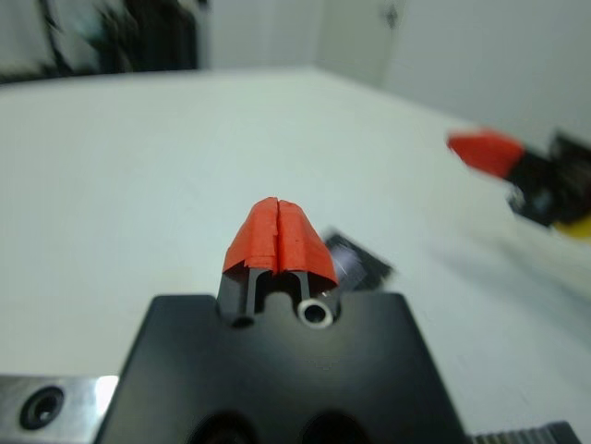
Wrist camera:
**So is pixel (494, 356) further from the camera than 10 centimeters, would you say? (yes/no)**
Yes.

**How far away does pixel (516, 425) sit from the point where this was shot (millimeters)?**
146 millimeters.

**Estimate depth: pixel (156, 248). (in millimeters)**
199 millimeters.

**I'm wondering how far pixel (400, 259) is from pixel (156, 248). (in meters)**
0.192 meters.

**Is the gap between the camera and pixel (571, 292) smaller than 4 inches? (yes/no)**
No.

